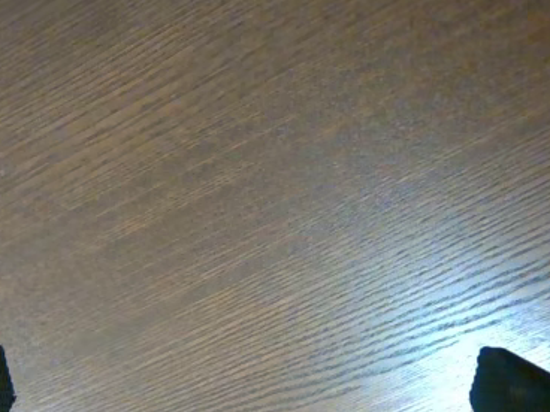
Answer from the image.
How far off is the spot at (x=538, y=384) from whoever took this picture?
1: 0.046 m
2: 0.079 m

2

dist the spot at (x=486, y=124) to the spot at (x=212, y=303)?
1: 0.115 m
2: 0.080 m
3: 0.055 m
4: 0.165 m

4

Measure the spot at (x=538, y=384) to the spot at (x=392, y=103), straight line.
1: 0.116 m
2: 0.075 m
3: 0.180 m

3

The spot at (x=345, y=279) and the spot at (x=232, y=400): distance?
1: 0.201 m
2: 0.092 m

2

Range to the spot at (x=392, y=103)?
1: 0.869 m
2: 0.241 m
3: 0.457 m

2

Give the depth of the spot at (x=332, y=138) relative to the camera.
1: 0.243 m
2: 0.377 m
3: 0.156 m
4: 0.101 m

1

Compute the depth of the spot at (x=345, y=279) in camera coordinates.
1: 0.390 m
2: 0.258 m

2

